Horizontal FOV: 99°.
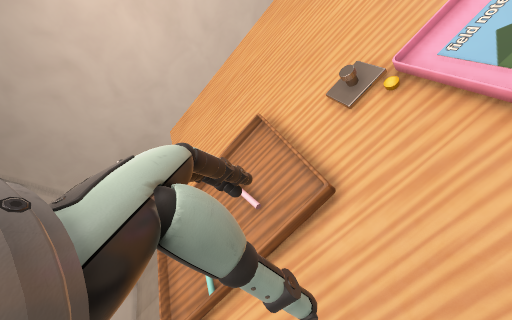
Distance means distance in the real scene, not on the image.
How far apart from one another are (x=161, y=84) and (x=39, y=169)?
1.453m

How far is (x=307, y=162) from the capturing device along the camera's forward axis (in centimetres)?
47.1

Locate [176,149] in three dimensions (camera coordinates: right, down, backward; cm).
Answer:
(-3.7, -0.5, -10.3)

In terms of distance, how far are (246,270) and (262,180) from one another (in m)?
0.498

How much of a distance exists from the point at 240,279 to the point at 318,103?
0.562 meters

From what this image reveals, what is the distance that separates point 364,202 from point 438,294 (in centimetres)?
15.4

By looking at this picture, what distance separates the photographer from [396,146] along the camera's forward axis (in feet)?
1.319

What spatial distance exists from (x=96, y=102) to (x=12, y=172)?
1056 mm

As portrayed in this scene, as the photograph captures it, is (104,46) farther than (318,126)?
Yes

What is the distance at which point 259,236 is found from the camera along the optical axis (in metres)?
0.508

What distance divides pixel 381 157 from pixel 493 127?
0.151 m

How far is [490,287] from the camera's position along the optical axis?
0.260m

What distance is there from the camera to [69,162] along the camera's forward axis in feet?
7.245

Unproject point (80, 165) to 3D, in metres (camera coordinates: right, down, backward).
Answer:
(-1.812, 0.057, -2.264)

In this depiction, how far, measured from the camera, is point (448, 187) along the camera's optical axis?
0.327 meters

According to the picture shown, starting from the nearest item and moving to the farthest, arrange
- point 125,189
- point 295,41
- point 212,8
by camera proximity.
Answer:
point 125,189
point 295,41
point 212,8

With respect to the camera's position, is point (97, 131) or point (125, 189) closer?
point (125, 189)

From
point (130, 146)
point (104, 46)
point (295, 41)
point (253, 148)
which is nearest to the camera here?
point (253, 148)

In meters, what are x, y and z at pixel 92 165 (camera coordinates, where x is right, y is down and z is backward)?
(-1.722, 0.058, -2.309)

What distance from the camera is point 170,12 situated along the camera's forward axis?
1856 mm

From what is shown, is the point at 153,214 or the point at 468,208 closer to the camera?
the point at 153,214

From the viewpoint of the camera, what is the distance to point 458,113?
360mm

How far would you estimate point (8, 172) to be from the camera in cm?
205.6
